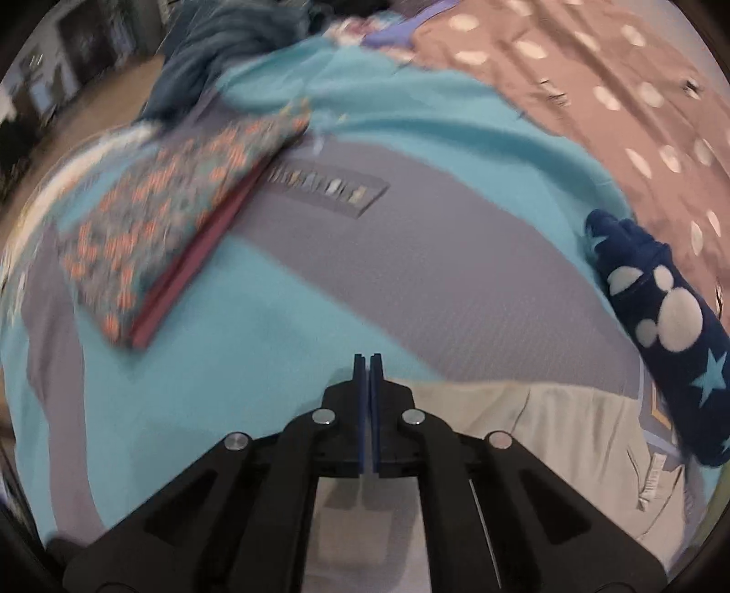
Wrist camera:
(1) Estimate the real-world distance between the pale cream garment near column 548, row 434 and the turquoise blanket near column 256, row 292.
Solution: 199 mm
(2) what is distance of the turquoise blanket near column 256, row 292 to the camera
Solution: 183 mm
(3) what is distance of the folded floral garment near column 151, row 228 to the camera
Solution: 188 mm
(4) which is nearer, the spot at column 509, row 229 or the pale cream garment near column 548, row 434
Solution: the pale cream garment near column 548, row 434
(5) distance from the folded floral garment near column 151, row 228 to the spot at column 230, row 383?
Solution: 159 mm
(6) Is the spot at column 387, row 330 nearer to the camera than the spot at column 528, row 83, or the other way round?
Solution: the spot at column 387, row 330
